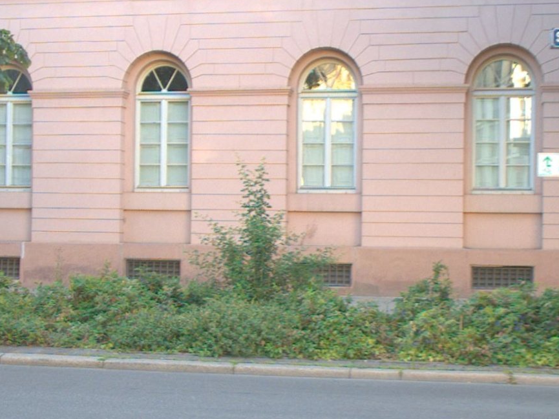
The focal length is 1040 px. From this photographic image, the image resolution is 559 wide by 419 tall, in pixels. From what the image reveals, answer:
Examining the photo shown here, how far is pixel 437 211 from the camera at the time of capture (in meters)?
17.9

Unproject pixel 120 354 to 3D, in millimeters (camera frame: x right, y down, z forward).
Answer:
(-1798, 1570, 11783)

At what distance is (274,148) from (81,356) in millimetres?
7492

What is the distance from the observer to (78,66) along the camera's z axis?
62.8ft

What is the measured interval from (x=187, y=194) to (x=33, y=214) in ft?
9.91

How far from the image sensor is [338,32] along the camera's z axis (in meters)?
18.3

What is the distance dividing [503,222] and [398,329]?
5.75 metres

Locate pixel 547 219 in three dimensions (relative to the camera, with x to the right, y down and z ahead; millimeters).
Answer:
(4518, 158, 17598)

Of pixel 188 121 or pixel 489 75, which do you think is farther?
pixel 489 75

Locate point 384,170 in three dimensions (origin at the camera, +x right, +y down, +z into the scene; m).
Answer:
(1.83, -0.64, 18.07)

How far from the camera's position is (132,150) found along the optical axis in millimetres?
19236

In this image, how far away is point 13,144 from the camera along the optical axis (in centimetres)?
1992

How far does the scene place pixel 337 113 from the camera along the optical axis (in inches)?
737

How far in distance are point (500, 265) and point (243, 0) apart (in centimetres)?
631

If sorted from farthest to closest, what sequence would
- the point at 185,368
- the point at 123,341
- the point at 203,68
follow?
the point at 203,68, the point at 123,341, the point at 185,368

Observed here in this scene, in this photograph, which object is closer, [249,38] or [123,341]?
[123,341]

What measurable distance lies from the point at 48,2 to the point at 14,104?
6.48 feet

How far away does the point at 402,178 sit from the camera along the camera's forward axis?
18.0 m

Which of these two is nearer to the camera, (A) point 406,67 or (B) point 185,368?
(B) point 185,368

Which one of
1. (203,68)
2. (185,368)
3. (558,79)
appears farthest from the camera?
(203,68)

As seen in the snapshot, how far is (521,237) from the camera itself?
17900 millimetres

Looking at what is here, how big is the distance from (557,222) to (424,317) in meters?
6.49

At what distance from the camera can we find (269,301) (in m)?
12.6
